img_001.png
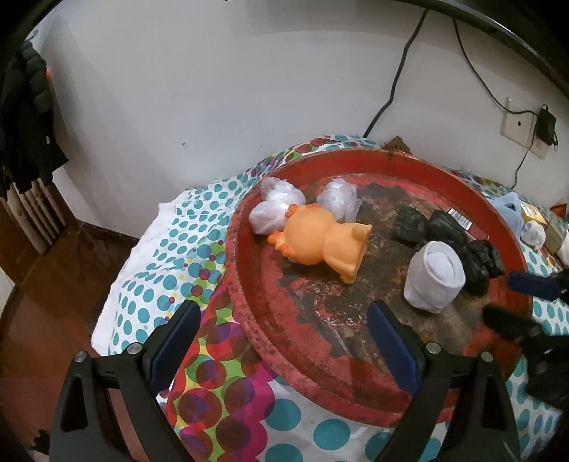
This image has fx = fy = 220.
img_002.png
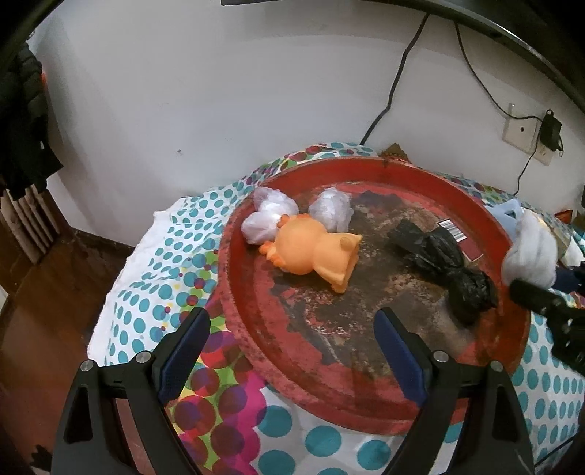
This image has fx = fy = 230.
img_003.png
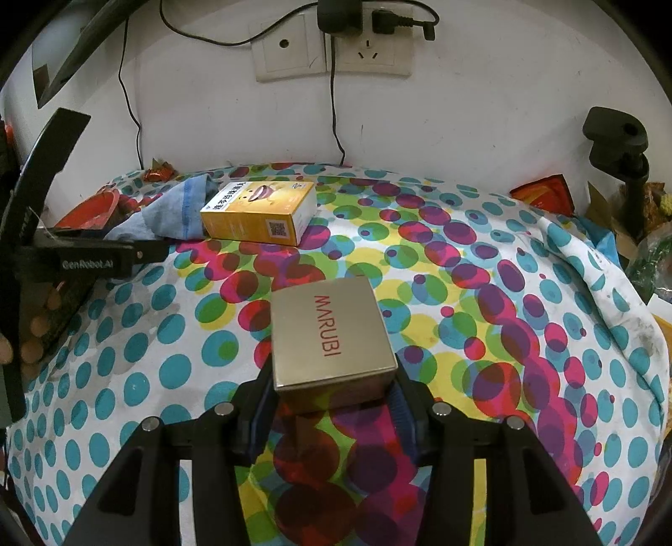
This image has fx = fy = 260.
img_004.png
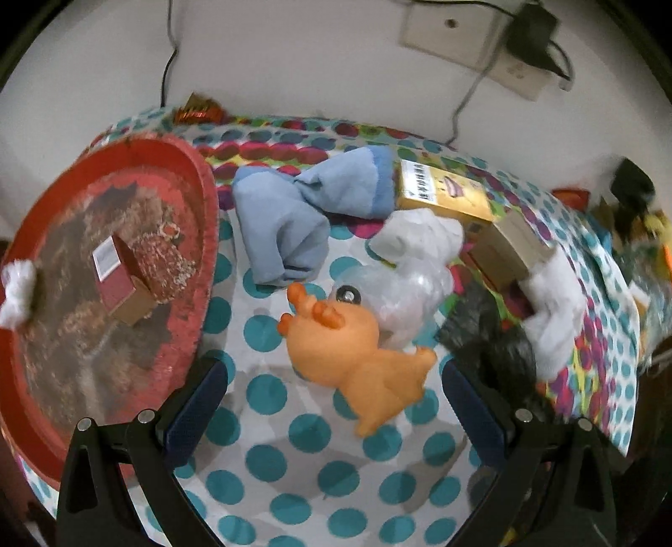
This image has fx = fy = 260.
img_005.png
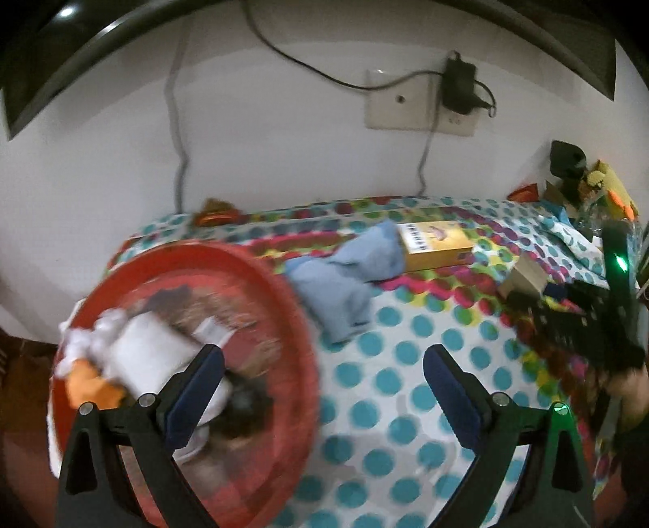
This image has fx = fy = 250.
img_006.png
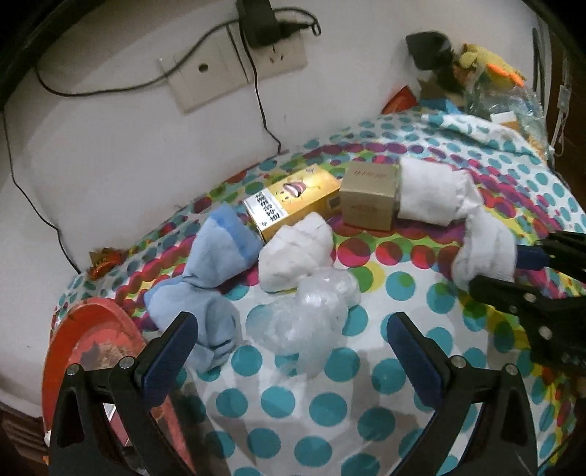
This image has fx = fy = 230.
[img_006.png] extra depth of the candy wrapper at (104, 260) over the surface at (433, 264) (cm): 9.5
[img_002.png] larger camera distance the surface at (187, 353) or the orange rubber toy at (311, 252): orange rubber toy at (311, 252)
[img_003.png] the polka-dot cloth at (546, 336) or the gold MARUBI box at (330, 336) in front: gold MARUBI box
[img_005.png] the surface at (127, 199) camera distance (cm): 30.5
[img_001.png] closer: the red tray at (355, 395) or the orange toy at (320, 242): red tray
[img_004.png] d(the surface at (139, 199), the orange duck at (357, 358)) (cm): 23.6
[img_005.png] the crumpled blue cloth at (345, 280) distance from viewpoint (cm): 20.7
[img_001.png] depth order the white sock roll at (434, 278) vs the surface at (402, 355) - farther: white sock roll at (434, 278)
